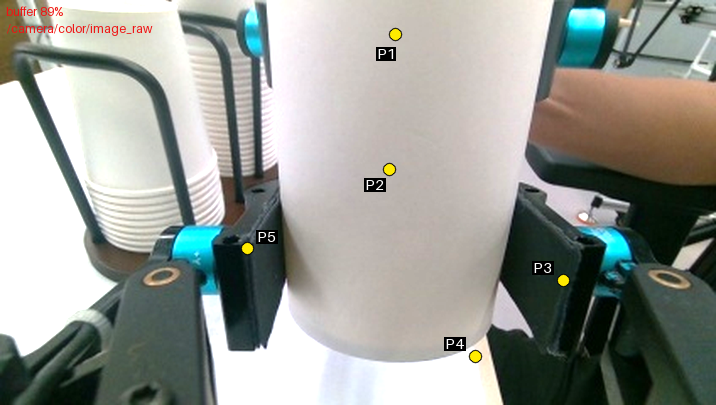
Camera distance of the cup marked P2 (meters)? approx. 0.072 m
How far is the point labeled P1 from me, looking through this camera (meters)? approx. 0.063 m
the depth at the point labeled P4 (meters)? approx. 0.203 m
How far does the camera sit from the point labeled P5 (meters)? approx. 0.075 m
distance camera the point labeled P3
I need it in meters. approx. 0.076 m
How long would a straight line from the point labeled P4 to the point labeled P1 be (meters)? approx. 0.190 m
